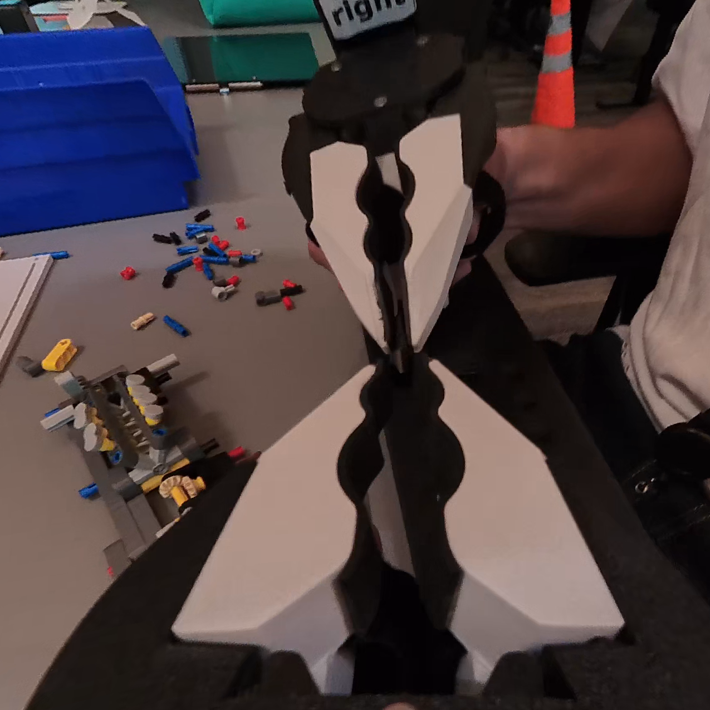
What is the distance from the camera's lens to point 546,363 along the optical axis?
0.243 metres

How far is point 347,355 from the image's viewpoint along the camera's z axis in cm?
29.2

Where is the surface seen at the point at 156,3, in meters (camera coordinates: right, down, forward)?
(-0.523, -0.938, 1.468)

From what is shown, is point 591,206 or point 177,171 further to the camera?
point 177,171

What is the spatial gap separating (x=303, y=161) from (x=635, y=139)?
26.3 cm

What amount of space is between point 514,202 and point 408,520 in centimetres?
23.2

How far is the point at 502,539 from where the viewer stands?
0.072m

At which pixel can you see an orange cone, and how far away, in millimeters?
(558, 54), 1826 millimeters

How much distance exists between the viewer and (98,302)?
35.8 cm

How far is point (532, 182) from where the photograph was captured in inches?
12.12

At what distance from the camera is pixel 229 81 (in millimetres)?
765

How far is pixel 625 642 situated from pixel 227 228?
433mm

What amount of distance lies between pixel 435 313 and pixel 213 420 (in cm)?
15.6

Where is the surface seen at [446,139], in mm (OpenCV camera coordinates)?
(37, -81, 186)

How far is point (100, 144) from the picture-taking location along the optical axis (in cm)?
41.2

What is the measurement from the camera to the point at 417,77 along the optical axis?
20.7cm

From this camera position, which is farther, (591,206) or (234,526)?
(591,206)
